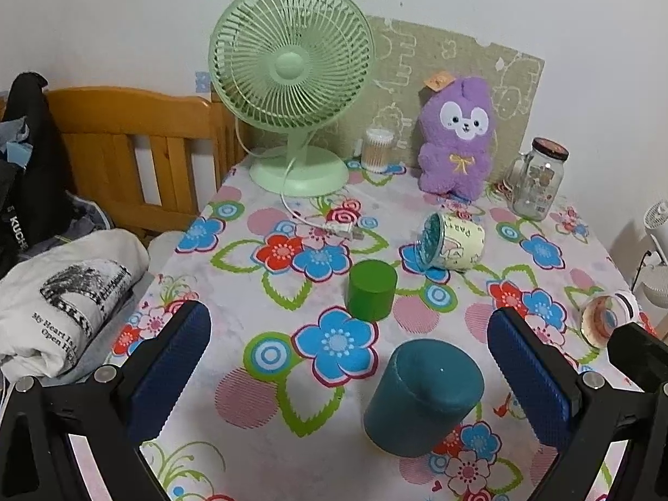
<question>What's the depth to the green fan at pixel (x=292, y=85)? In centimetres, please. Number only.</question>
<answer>39.1</answer>
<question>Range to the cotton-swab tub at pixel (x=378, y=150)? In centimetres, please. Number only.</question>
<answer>60.8</answer>
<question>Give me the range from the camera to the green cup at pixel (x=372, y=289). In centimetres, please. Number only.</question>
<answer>31.6</answer>
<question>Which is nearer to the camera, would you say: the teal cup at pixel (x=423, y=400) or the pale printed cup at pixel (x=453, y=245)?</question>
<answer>teal cup</answer>
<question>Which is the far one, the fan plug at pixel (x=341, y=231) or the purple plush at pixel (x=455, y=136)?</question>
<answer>purple plush</answer>
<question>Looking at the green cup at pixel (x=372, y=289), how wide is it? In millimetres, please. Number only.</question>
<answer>47</answer>
